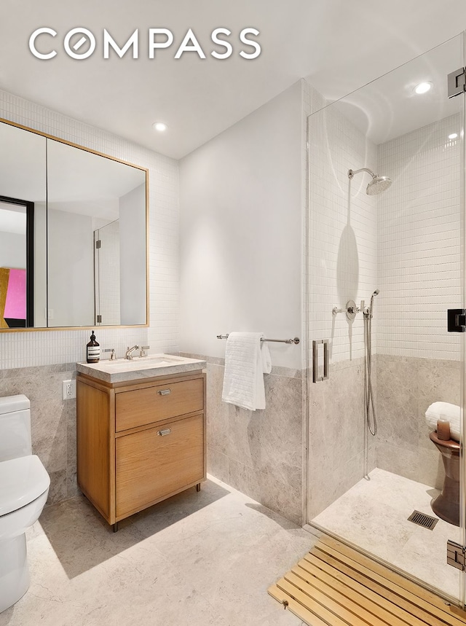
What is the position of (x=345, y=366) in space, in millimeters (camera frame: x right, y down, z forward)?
(607, 291, 1838)

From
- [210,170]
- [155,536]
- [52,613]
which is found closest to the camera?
[52,613]

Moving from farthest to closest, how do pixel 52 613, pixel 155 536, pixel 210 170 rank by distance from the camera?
pixel 210 170
pixel 155 536
pixel 52 613

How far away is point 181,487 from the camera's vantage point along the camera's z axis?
2.12 metres

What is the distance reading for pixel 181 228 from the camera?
9.21 feet

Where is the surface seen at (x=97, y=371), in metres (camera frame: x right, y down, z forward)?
(-0.77, 0.33, 1.93)

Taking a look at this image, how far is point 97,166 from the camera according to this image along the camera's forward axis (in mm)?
2359

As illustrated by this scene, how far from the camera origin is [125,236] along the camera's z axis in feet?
8.20

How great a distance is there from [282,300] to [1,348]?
1.64 m

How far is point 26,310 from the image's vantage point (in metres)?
2.04

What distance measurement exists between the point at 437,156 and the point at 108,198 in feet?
6.60

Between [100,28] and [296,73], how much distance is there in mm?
1000

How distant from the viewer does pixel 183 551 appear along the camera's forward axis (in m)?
1.72

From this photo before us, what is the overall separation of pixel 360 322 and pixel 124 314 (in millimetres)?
1617

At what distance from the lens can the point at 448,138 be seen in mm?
1410

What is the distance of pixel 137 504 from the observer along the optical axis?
1.91m

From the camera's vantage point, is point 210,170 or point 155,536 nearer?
point 155,536

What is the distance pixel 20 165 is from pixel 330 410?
7.54 feet

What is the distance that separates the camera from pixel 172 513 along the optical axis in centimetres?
205

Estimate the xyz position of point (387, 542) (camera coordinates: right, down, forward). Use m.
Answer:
(0.73, 1.08, 1.60)

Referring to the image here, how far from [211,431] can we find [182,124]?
2177mm

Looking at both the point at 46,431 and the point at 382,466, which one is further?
the point at 46,431

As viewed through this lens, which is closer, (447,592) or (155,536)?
(447,592)
